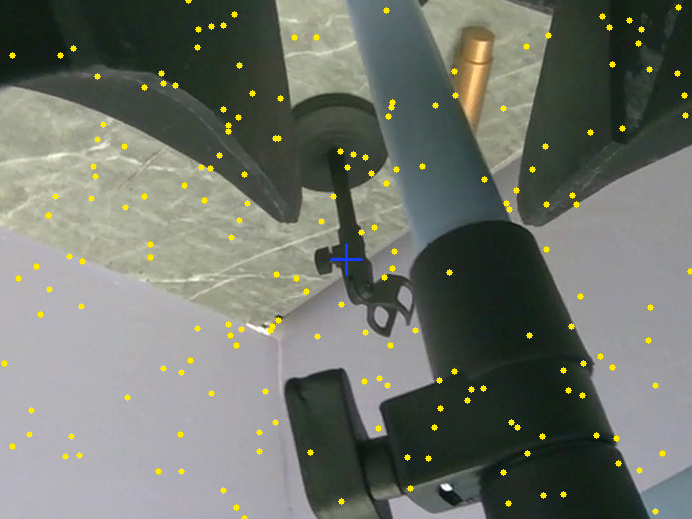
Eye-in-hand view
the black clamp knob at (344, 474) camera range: 3.7 in
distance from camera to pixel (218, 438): 28.3 in
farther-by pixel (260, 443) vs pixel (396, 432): 26.4 in
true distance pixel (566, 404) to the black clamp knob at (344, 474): 1.4 in
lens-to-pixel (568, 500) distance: 3.4 in
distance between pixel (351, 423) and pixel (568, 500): 1.4 in
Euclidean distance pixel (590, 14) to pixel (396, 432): 3.0 in
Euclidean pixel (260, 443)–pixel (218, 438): 2.6 in
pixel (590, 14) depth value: 3.8 in
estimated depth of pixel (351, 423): 3.8 in
